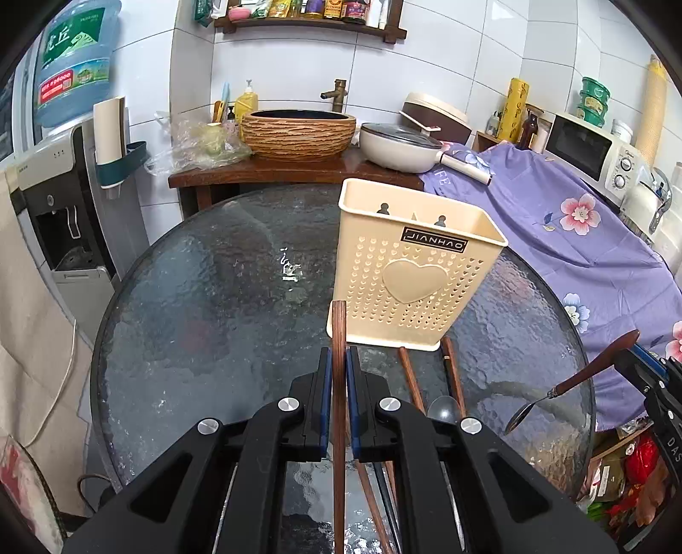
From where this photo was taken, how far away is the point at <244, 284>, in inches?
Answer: 13 in.
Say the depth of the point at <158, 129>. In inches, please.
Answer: 21 in.
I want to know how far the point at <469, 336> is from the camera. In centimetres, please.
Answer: 31 cm.
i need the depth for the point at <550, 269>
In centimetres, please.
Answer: 61 cm.
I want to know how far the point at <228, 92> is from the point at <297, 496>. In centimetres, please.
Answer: 122 cm.
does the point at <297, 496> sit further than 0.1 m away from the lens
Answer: Yep.
